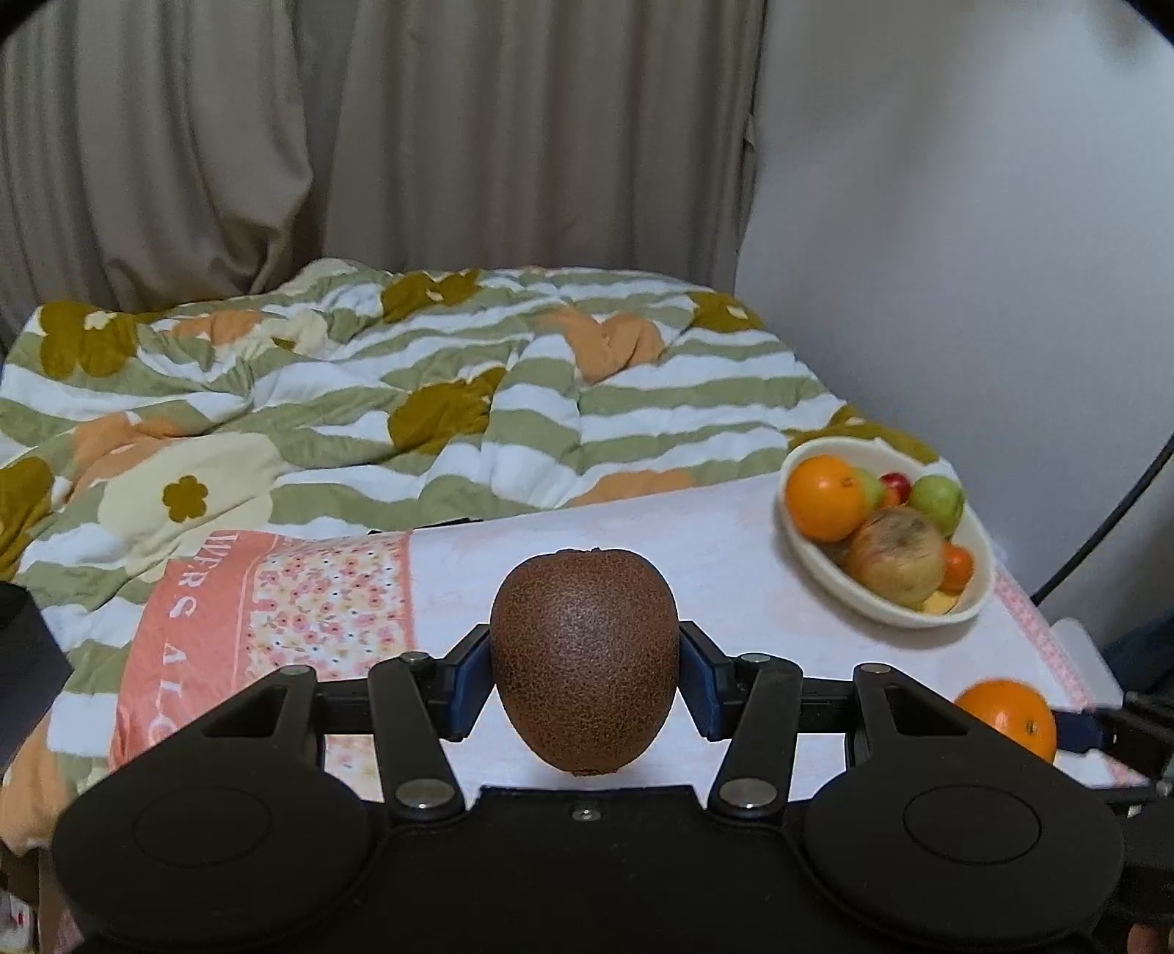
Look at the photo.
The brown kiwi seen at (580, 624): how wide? About 1.8 inches.
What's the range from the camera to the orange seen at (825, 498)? About 12.9 inches.
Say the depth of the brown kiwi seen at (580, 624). About 4.9 inches.
